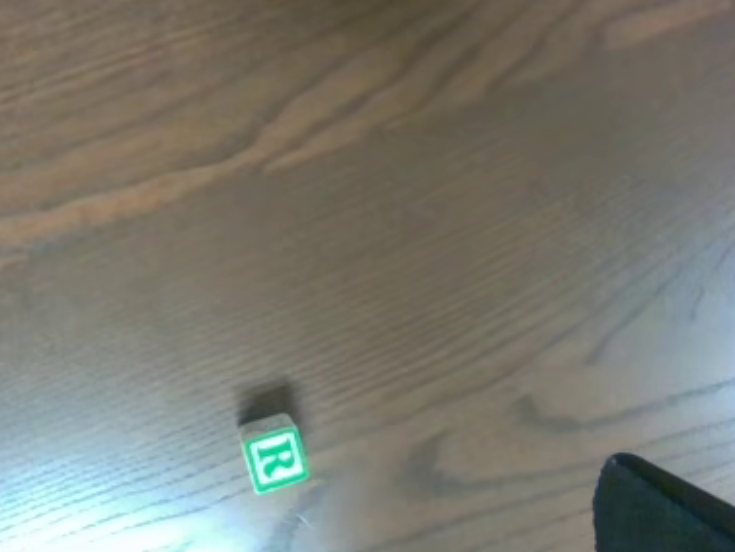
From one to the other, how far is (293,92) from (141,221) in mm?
113

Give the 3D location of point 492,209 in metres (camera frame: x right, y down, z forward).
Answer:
(0.073, -0.040, 0.396)

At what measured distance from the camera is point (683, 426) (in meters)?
0.44

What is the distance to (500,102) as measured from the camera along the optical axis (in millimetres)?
396

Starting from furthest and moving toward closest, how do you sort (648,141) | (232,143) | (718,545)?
(648,141) → (232,143) → (718,545)

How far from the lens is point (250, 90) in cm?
35.3

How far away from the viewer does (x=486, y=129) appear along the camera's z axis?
39.4 centimetres

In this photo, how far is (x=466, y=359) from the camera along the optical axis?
15.49 inches

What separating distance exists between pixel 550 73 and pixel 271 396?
259 millimetres

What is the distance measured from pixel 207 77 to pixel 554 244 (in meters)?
0.23

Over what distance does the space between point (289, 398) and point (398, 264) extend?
10.1 centimetres

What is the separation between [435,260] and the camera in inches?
15.21

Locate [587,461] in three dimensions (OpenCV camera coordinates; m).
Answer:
(0.135, 0.116, 0.418)

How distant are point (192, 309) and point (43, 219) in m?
0.09

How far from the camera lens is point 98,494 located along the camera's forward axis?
333 millimetres

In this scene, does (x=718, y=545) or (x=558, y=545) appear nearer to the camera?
(x=718, y=545)

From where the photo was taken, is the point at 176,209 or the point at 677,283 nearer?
the point at 176,209

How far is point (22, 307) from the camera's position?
1.047ft

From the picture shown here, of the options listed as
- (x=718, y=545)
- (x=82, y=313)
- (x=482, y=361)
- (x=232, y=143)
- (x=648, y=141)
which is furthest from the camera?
(x=648, y=141)

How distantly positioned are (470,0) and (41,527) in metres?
0.39

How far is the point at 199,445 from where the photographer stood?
0.35 meters

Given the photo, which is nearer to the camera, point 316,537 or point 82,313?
point 82,313

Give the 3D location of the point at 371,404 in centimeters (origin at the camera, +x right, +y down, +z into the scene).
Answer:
(0.1, 7.6, 37.7)
